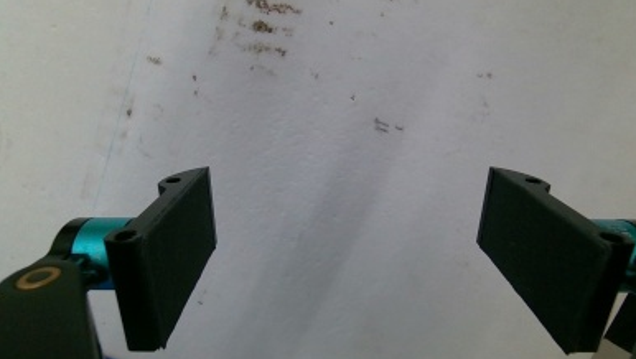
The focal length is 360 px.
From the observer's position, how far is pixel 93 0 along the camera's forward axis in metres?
0.18

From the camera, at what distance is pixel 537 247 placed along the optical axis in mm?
84

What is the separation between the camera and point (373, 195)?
0.622 ft

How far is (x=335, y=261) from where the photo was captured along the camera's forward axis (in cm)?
19.5

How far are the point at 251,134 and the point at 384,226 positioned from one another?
0.282ft

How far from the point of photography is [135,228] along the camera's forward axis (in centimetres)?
7.2

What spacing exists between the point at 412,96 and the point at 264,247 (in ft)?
0.37

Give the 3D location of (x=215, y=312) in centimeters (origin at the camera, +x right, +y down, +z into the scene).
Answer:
(-5.9, 7.6, 20.3)

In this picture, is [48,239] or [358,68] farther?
[48,239]

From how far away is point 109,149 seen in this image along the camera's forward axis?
193 mm

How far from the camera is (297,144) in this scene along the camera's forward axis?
18.8 cm

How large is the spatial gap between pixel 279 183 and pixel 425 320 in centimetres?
11.1

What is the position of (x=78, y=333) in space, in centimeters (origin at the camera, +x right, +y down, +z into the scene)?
(-3.5, 2.3, 5.2)

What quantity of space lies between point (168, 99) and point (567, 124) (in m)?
0.21

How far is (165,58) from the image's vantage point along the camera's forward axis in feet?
0.61

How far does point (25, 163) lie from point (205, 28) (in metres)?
0.13

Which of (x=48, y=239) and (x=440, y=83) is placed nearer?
(x=440, y=83)

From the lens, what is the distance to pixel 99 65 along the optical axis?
18.8 cm

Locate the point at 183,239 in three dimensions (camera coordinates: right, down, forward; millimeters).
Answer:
(-33, 15, 87)

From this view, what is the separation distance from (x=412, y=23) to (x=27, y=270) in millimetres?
180
